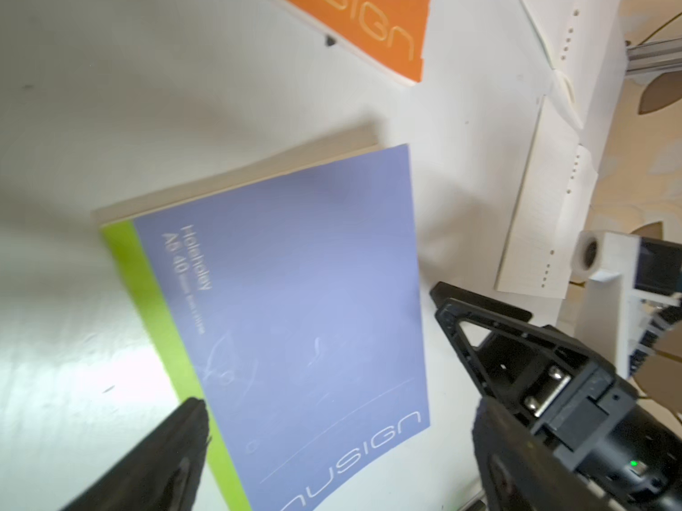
**Viewed from the camera, which direction does the orange notebook seen at <374, 7> move if it trades places with the purple notebook seen at <269, 274>: left or right?**
Left.

**If this photo were rotated 90 degrees counterclockwise, would the purple notebook seen at <269, 274> be above or below the orange notebook seen at <374, 7>?**
Below.

